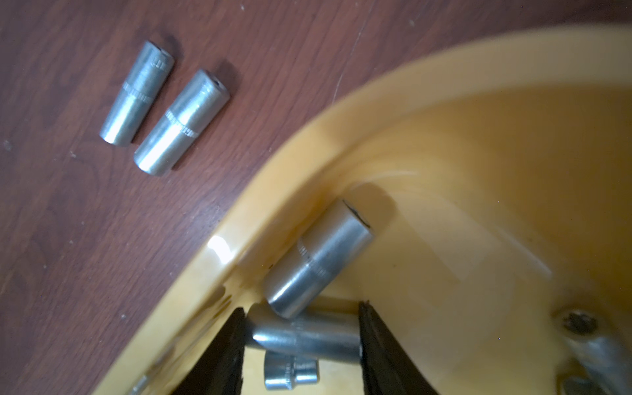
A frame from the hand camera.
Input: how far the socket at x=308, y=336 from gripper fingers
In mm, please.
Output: 7 millimeters
